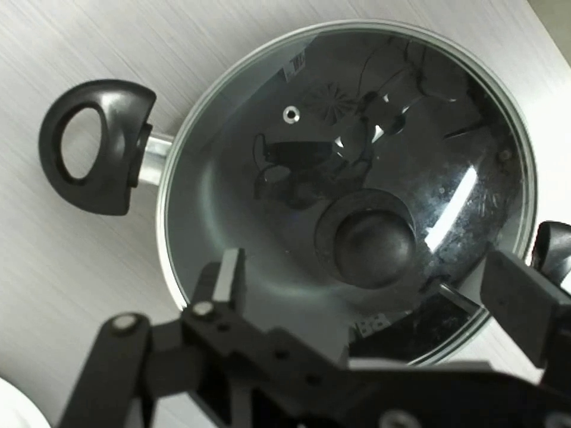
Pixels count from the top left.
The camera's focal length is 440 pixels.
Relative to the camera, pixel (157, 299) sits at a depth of 0.40 m.
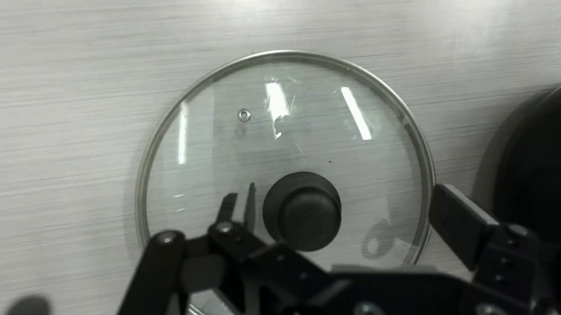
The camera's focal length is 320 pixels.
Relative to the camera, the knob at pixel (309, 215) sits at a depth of 0.21 m.
